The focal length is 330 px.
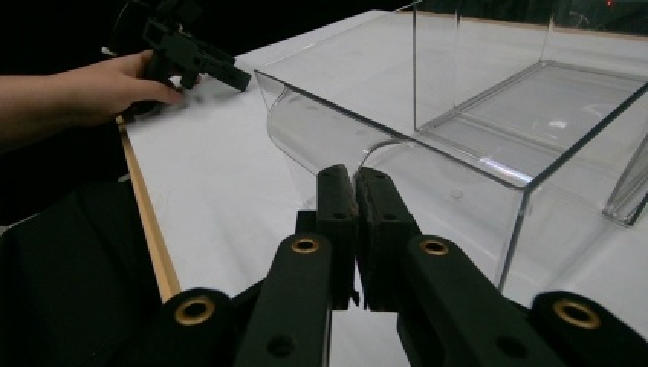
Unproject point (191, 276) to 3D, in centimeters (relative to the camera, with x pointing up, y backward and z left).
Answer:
(-5.7, -20.4, 8.1)

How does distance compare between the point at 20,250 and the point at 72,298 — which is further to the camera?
the point at 20,250

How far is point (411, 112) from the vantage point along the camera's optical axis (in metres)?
0.270

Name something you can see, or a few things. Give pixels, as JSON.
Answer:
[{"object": "small curved handle", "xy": [372, 147]}]

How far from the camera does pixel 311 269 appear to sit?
64 mm

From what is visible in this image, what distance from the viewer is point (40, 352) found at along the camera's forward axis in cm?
23.1

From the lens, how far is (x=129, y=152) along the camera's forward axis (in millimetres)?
374

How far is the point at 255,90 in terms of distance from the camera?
427mm

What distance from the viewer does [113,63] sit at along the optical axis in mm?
386

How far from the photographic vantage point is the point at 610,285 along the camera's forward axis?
0.156 m

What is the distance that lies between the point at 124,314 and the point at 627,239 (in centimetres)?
33.8

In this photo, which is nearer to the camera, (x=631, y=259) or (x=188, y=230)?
(x=631, y=259)

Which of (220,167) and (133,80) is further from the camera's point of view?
(133,80)

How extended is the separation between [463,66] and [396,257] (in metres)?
0.238

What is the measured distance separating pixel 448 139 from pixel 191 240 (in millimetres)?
211

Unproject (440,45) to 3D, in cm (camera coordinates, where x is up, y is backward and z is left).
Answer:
(10.2, -24.5, -8.7)

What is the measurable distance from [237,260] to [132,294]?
141 millimetres

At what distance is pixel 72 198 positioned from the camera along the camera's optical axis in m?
0.369
